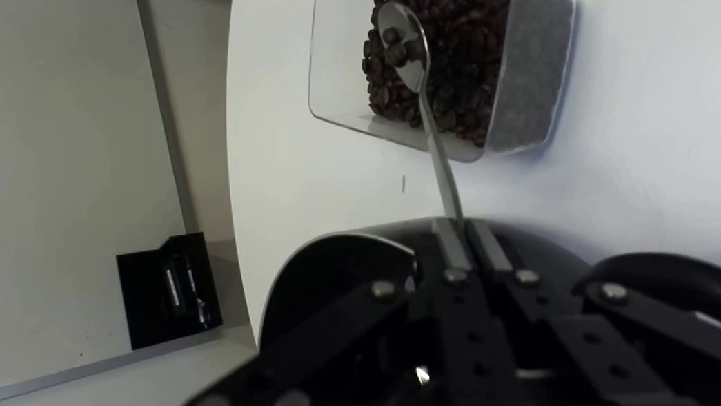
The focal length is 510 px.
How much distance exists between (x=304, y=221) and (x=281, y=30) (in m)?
0.184

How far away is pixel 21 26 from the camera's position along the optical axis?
1.224m

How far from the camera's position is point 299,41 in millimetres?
456

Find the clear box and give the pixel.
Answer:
(531, 71)

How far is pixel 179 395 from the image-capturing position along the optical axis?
3.755 ft

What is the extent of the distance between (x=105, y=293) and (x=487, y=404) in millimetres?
1230

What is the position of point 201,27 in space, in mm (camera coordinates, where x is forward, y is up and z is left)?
(1545, 536, 487)

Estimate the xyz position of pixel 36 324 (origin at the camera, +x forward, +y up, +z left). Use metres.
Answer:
(1.049, -0.250, 0.666)

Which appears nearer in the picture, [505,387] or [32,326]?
[505,387]

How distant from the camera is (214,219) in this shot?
1.347 meters

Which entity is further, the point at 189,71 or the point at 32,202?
the point at 189,71

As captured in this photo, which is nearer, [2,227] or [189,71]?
[2,227]

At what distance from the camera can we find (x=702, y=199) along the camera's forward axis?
214 millimetres

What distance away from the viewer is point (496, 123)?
22.6 cm

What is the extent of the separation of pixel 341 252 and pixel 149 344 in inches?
38.58

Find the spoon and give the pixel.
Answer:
[433, 134]

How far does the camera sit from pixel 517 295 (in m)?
0.121

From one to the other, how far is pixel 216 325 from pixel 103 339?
0.238 metres

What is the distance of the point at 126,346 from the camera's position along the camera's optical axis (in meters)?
1.132
